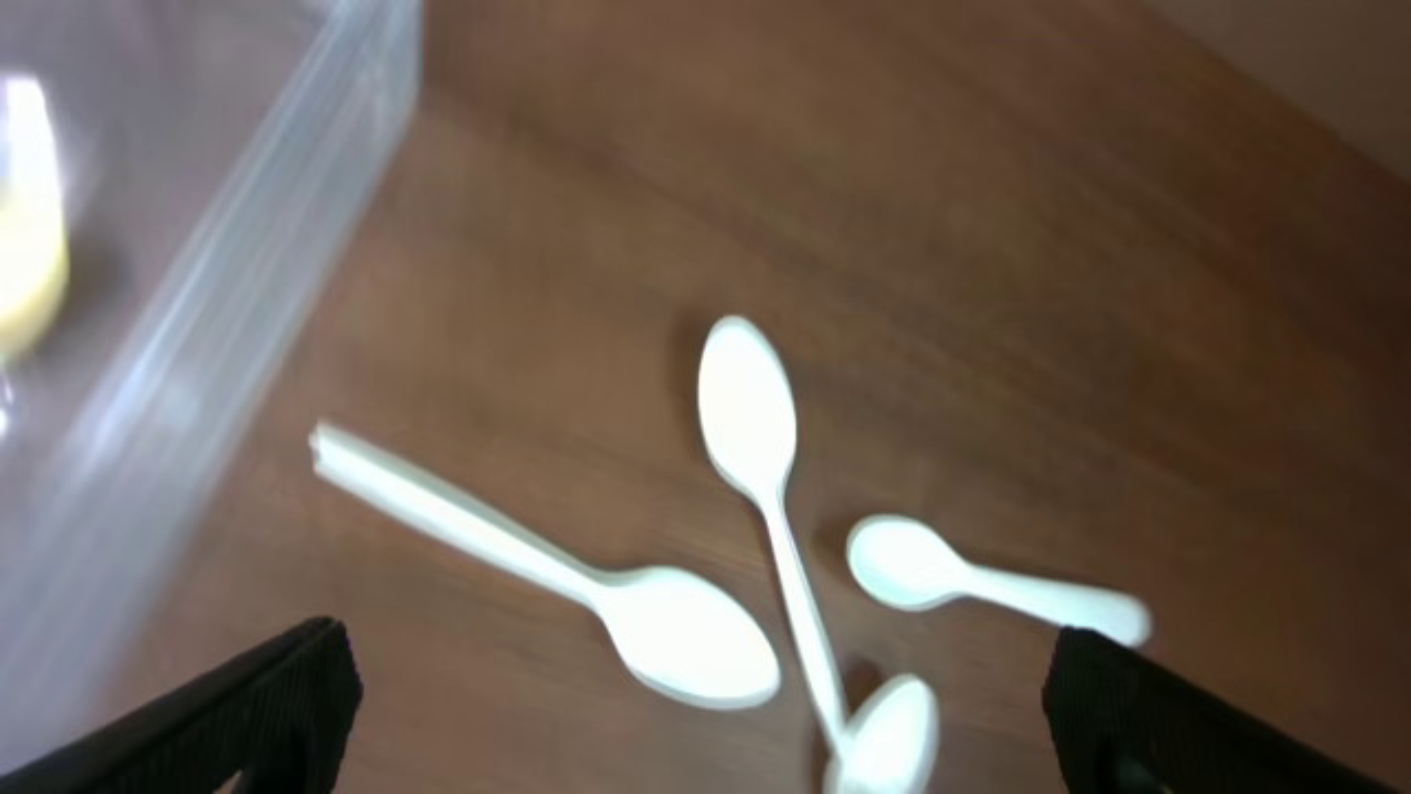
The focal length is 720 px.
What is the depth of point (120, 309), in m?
0.210
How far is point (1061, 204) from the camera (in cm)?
34.7
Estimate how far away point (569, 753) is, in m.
0.232
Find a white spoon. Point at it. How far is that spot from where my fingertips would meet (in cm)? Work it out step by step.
Where the fingertips would meet: pixel (697, 657), depth ≈ 9.5 cm
White spoon: pixel (688, 638), depth ≈ 24.7 cm
Ahead = object depth - fingertip depth = 24.7 - 9.5 = 15.2 cm
Right of the fingertips ≈ -0.3 cm
Down from the fingertips ≈ 5.0 cm
Distance = sqrt(ahead^2 + right^2 + down^2) = sqrt(15.2^2 + (-0.3)^2 + 5.0^2) = 16.0 cm
